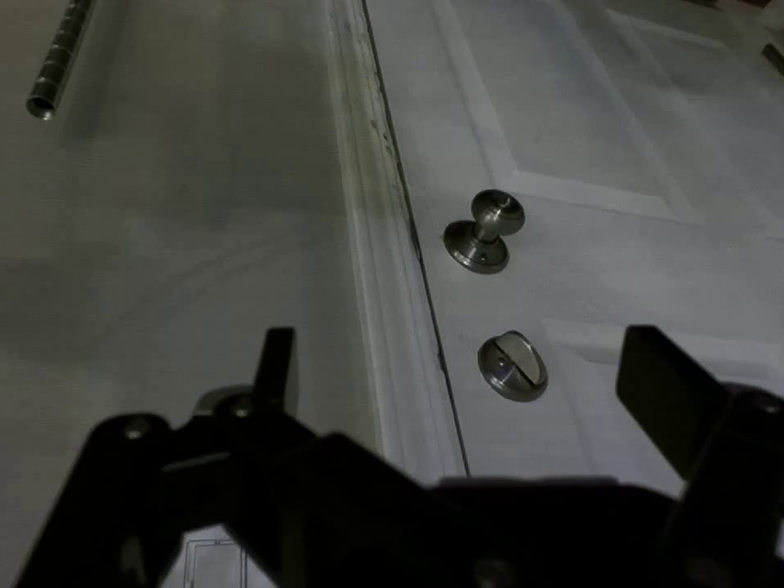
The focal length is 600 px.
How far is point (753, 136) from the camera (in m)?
1.008
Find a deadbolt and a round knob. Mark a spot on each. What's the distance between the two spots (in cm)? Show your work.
Deadbolt: at (513, 366), depth ≈ 50.4 cm
Round knob: at (496, 214), depth ≈ 55.8 cm
Offset across the image ≈ 13.5 cm
Depth offset = 55.8 - 50.4 = 5.4 cm
Straight-line distance = √(offset across the image² + depth offset²) = √(13.5² + 5.4²) = 14.5 cm
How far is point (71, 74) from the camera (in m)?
0.572
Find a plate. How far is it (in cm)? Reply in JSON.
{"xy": [216, 565], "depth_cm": 34.0}
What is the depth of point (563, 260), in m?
0.640
